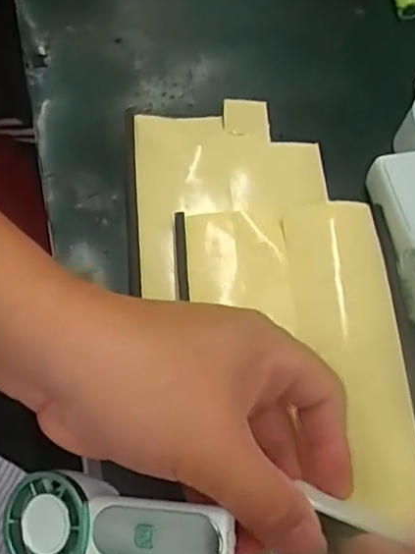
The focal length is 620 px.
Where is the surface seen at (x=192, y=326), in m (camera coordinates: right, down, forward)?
(-0.005, 0.017, 0.218)

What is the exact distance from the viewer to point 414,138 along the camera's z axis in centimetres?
34.4

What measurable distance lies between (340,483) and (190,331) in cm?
9.4

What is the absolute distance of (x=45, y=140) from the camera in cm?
33.9

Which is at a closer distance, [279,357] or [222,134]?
[279,357]

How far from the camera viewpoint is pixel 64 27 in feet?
1.234

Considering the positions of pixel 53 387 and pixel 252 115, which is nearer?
pixel 53 387

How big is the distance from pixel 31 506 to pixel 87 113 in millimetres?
216

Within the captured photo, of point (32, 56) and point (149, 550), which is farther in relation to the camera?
point (32, 56)

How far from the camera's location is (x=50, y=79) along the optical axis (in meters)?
0.365

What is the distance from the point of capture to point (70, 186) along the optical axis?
0.333 m

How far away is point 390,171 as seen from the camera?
13.01 inches

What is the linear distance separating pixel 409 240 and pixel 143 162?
144mm

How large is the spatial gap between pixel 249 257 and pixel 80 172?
0.339ft

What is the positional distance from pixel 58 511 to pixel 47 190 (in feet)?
0.555

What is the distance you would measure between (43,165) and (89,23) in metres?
0.105

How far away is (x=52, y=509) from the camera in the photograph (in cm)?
23.8

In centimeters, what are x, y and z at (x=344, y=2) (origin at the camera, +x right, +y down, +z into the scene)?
(8.9, -17.9, 41.3)

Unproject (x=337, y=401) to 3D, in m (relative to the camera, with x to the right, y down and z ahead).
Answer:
(0.050, 0.048, 0.246)

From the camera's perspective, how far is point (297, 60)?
1.304 ft

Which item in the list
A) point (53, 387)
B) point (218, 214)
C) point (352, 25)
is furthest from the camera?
point (352, 25)

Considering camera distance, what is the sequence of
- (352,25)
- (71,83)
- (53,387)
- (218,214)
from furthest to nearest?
(352,25), (71,83), (218,214), (53,387)

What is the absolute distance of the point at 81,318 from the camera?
21.3 cm
